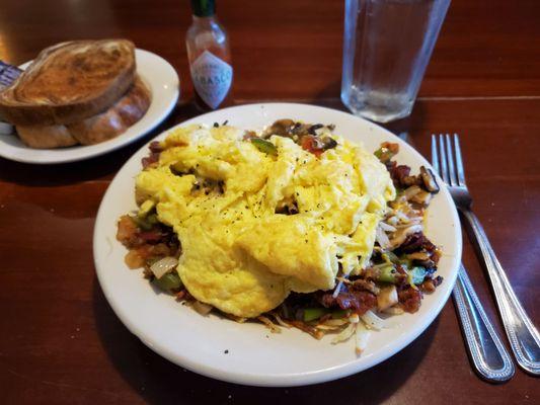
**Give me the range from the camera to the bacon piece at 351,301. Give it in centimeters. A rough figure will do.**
35

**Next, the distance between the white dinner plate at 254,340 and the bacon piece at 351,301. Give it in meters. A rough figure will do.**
0.07

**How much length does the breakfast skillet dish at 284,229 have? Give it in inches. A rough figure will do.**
8

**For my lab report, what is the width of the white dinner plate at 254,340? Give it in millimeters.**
226

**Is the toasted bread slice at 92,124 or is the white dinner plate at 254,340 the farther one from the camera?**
toasted bread slice

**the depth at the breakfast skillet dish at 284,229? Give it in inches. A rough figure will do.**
13

